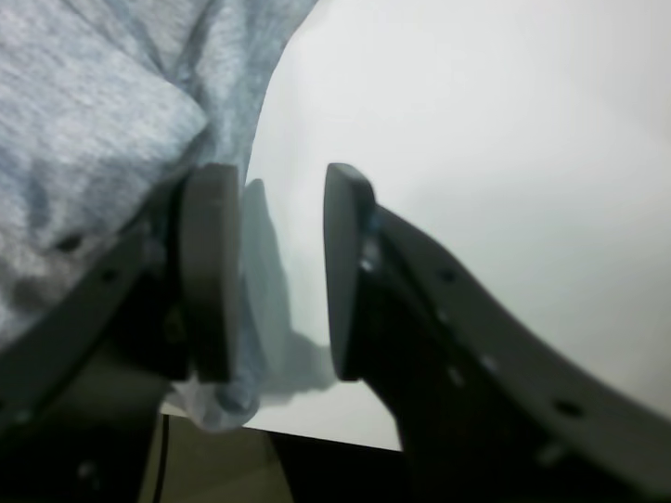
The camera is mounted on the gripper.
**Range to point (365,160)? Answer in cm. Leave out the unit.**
18.1

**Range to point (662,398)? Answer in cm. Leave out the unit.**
27.4

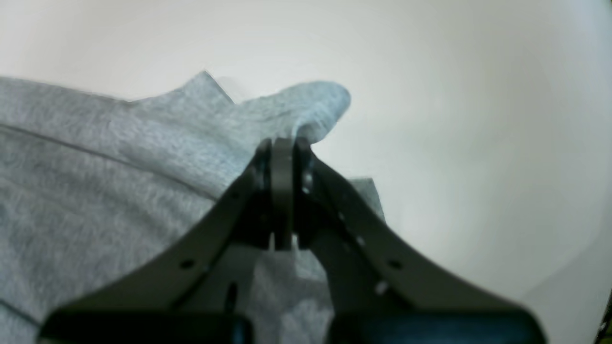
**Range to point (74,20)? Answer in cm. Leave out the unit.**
22.4

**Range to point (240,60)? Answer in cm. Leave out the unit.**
24.1

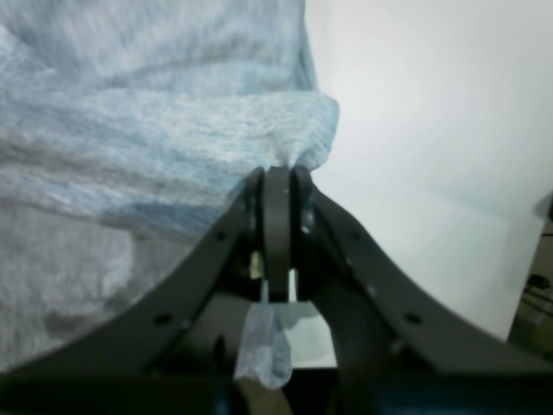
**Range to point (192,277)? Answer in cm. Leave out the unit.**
7.2

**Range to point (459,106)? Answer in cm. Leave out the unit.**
23.6

